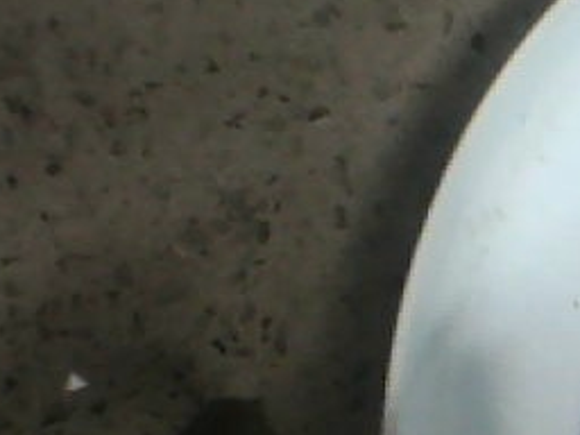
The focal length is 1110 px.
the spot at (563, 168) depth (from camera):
14.7 cm
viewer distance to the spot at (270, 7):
15.6 cm
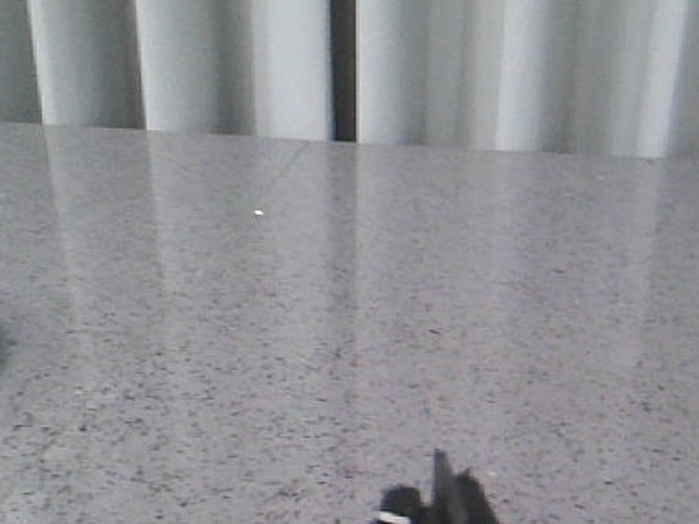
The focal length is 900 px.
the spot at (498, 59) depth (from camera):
70.0 cm
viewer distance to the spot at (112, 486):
28.8 cm
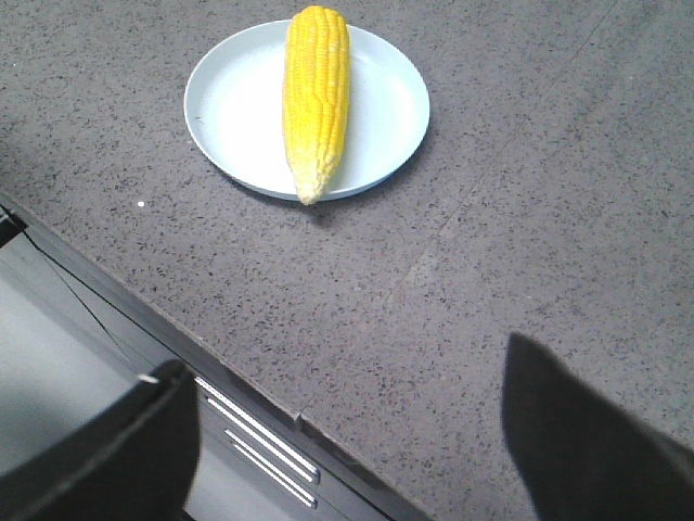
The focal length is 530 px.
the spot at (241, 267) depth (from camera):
34.7 cm
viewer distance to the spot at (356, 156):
39.5 cm
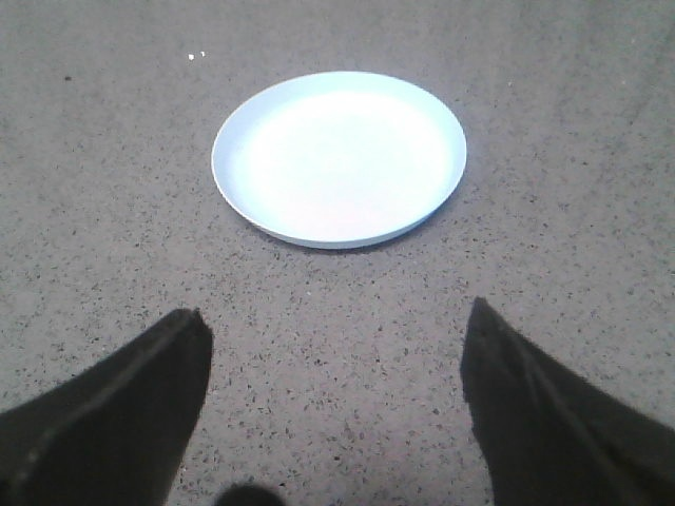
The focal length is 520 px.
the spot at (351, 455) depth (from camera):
25.7 cm
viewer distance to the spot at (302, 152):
40.7 cm
